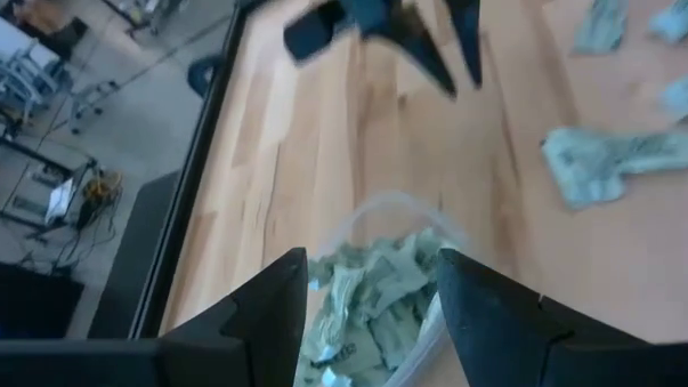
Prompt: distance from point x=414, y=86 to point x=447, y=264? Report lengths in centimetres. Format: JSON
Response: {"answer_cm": 27.5}

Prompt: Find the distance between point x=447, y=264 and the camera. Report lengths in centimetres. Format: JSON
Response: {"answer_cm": 9.7}

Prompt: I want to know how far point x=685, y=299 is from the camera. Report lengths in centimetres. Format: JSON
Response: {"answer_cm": 17.9}

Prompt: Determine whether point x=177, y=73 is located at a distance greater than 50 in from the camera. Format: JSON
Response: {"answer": true}

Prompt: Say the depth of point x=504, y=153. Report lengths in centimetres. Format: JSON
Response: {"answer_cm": 26.5}

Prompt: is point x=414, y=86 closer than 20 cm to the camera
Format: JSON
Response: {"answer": false}

